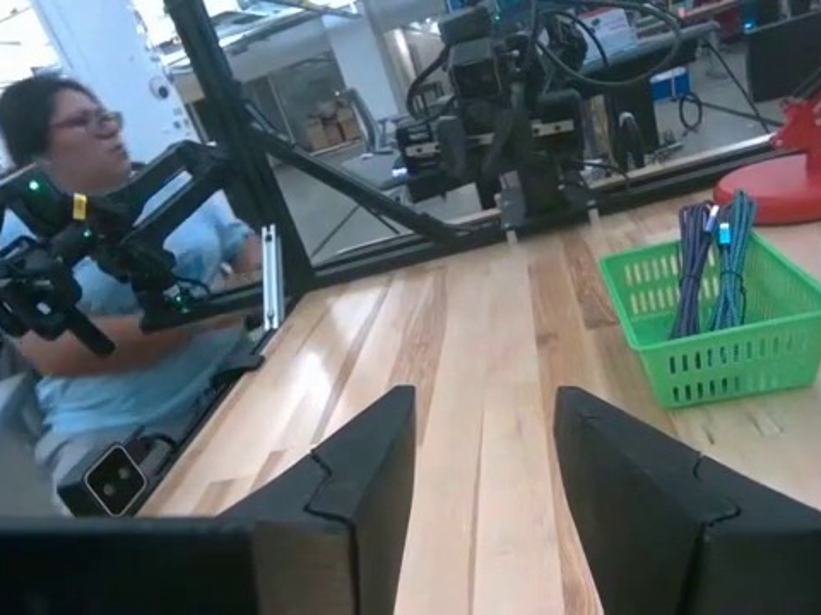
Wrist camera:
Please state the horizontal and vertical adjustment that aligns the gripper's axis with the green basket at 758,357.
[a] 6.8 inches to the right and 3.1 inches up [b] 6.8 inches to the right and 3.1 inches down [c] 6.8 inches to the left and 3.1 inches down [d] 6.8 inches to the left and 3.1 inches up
[b] 6.8 inches to the right and 3.1 inches down
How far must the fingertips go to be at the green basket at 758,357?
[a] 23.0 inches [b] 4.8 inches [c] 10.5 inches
[c] 10.5 inches
